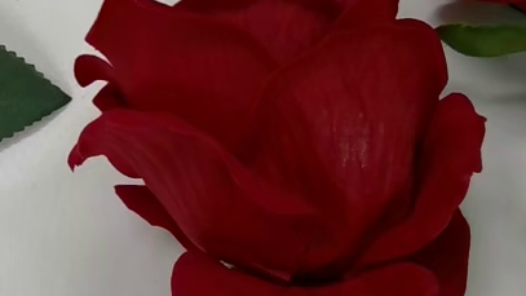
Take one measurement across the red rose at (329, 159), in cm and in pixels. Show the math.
True span ≈ 6.6 cm
Opposite edges: (142, 181), (482, 142)
Span in pixels = √((482 - 142)² + (181 - 142)²) = 342 px
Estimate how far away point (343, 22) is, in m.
0.087
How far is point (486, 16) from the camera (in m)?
0.148
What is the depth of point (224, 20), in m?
0.089
